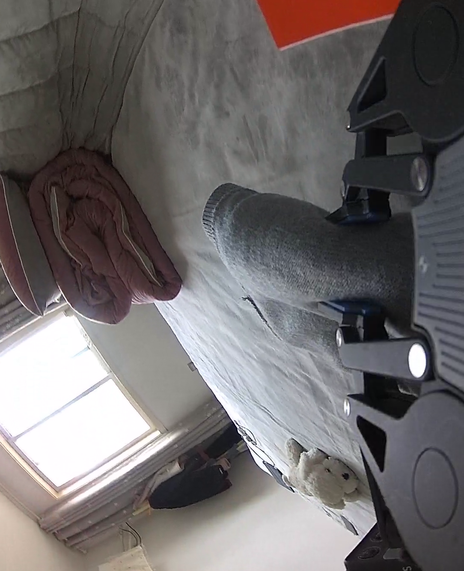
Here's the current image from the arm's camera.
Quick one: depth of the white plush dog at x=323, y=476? Around 67.3 centimeters
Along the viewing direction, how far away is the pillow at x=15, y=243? Around 69.3 centimeters
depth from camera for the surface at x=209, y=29 Around 24.6 centimeters
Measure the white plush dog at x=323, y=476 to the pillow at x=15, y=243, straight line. Around 98.6 centimeters
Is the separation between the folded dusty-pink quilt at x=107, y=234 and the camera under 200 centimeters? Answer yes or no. Yes
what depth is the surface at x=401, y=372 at Around 6.2 centimeters
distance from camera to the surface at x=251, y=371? Around 84.6 centimeters
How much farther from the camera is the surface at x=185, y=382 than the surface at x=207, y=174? Around 231.3 centimeters
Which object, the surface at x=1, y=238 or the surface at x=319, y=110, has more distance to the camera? The surface at x=1, y=238
